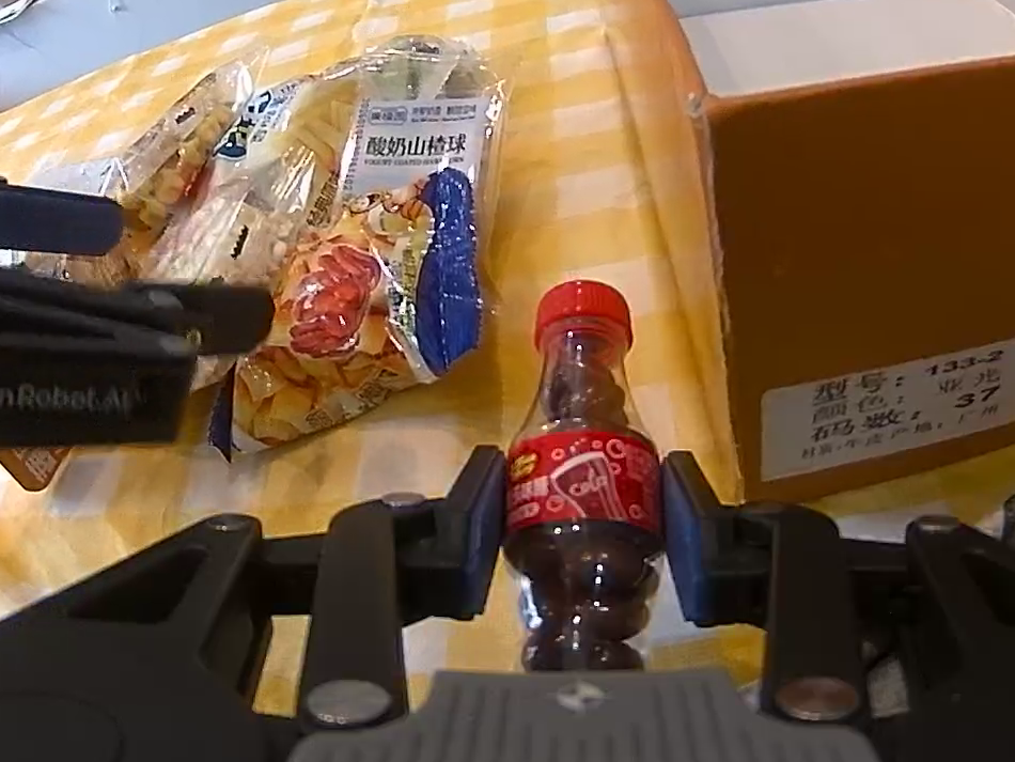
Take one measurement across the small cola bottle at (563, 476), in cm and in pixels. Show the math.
Actual size ≈ 2.4 cm
Endpoints: (506, 476), (660, 476)
Size in pixels = 660 - 506 = 154 px
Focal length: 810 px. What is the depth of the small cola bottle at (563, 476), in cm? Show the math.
Depth = focal length · actual size / size in pixels = 810 · 2.4 / 154 = 12.6 cm
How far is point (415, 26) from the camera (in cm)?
46.8
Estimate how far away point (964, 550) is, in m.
0.074
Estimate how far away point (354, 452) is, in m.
0.226
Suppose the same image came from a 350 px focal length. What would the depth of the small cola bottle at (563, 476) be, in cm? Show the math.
Depth = focal length · actual size / size in pixels = 350 · 2.4 / 154 = 5.5 cm
